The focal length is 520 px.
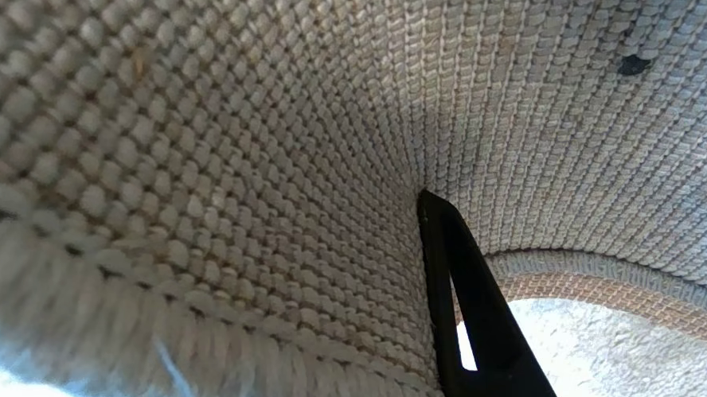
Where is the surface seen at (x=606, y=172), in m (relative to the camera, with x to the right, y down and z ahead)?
(0.066, -0.007, 0.134)

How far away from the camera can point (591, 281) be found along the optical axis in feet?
0.53

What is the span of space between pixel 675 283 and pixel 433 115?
0.334ft

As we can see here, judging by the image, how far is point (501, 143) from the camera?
0.428ft

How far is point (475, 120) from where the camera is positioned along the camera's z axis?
12.4 centimetres

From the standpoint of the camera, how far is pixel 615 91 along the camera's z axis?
117mm

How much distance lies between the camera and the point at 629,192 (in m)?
0.14

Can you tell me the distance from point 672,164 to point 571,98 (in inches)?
1.33

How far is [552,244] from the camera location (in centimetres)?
15.5

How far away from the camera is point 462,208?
0.471 feet

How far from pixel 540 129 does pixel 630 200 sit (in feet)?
0.12

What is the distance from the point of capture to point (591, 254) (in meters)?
0.15

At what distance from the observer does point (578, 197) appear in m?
0.14

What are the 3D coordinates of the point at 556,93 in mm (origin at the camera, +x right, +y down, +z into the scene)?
(46, -24, 120)

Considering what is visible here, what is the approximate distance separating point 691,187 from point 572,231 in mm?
33

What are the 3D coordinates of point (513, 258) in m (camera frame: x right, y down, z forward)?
(0.050, 0.019, 0.158)
